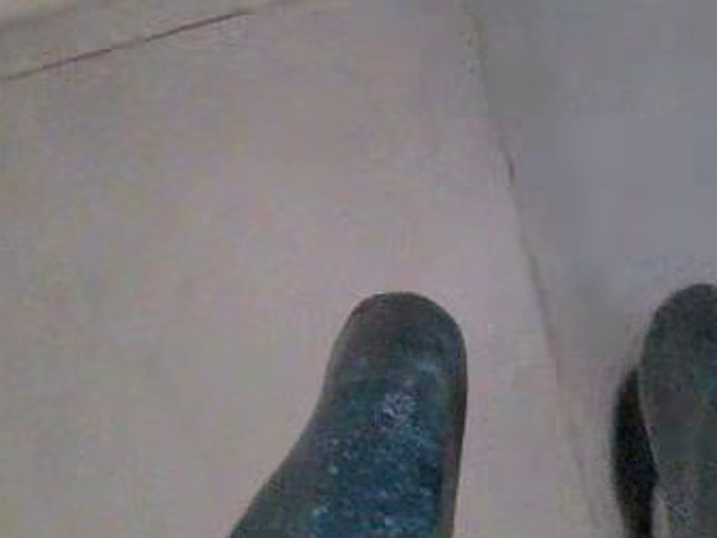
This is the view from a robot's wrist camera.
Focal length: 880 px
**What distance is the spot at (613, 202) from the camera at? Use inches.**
Its depth is about 23.5 inches.

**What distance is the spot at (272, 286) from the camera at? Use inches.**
Its depth is about 25.9 inches.

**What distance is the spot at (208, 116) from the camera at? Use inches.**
Its depth is about 26.4 inches.

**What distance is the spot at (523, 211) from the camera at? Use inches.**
Its depth is about 24.2 inches.

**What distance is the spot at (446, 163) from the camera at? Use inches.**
Its depth is about 24.7 inches.

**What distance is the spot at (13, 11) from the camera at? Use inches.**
Its depth is about 25.7 inches.

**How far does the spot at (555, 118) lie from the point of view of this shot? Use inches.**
Roughly 23.9 inches from the viewpoint.

